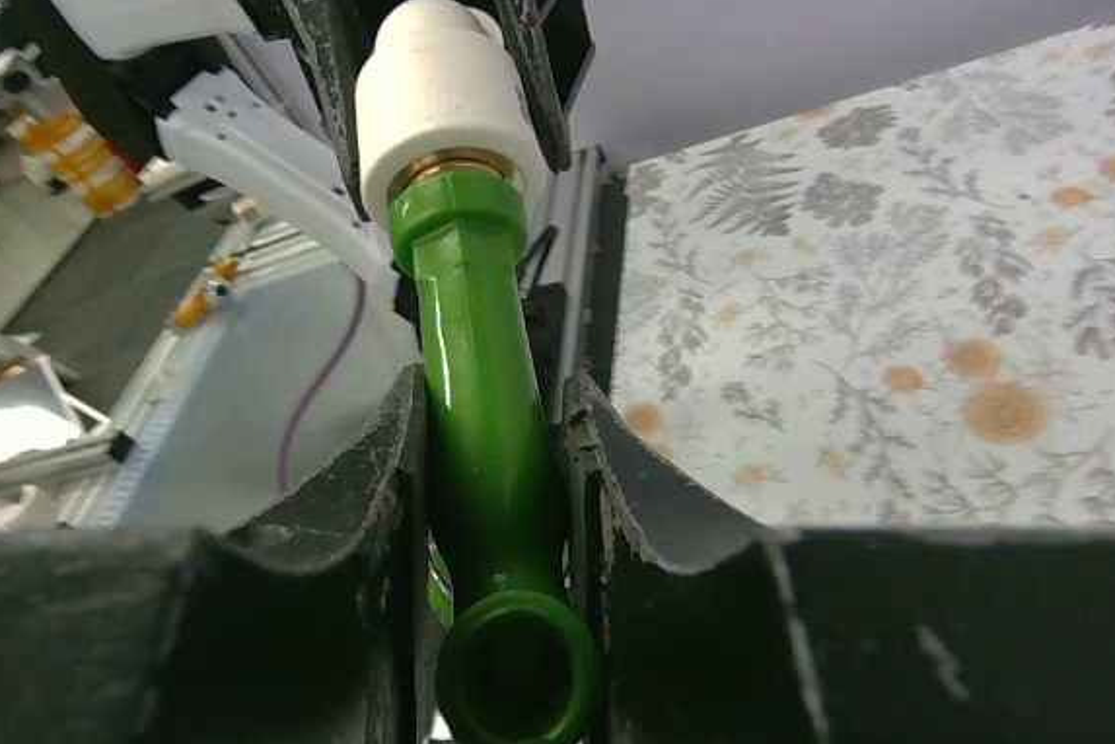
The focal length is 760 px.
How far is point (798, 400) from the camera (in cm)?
47.1
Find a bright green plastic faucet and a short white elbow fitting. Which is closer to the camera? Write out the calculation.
Bright green plastic faucet: at (520, 661), depth: about 10.0 cm
Short white elbow fitting: at (436, 90), depth: about 14.7 cm
Depths: 10.0 < 14.7
Closer to the camera: bright green plastic faucet
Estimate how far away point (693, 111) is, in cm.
76.3
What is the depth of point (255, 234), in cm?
105.8
